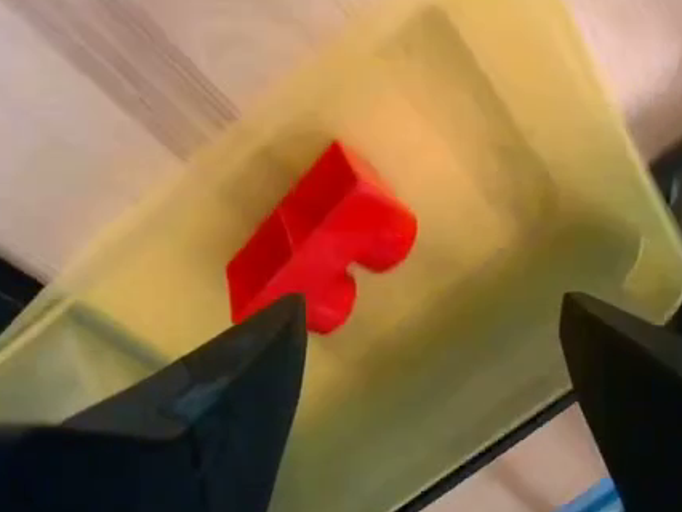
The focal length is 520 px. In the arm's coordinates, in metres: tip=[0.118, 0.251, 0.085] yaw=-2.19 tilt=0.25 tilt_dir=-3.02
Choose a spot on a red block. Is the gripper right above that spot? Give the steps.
Red block: pixel (324, 237)
Going straight down, the gripper lands at: (390, 176)
Error right in the picture ≈ -0.023 m
Error up in the picture ≈ -0.009 m
Picture right, in the arm's axes = (cos(yaw), sin(yaw)) = (cos(-2.19), sin(-2.19)) = (-0.580, -0.814)
Picture up, in the arm's axes = (-sin(yaw), cos(yaw)) = (0.814, -0.580)
Move = error right × picture right + error up × picture up = -0.023 × (-0.580, -0.814) + (-0.009) × (0.814, -0.580) = (0.006, 0.024) m
New position = tip + move = (0.118, 0.251) + (0.006, 0.024) = (0.124, 0.275) m
Length of the move = √(0.006² + 0.024²) = 0.025 m
Lined up (within 0.02 m)? 0.025 ≥ 0.02, so no
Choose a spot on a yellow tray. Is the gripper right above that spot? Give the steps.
Yellow tray: pixel (556, 149)
Going straight down, the gripper lands at: (390, 176)
Error right in the picture ≈ 0.060 m
Error up in the picture ≈ 0.001 m
Picture right, in the arm's axes = (cos(yaw), sin(yaw)) = (cos(-2.19), sin(-2.19)) = (-0.580, -0.814)
Picture up, in the arm's axes = (-sin(yaw), cos(yaw)) = (0.814, -0.580)
Move = error right × picture right + error up × picture up = 0.060 × (-0.580, -0.814) + 0.001 × (0.814, -0.580) = (-0.034, -0.049) m
New position = tip + move = (0.118, 0.251) + (-0.034, -0.049) = (0.084, 0.202) m
Length of the move = √((-0.034)² + (-0.049)²) = 0.060 m
Lined up (within 0.02 m)? 0.060 ≥ 0.02, so no
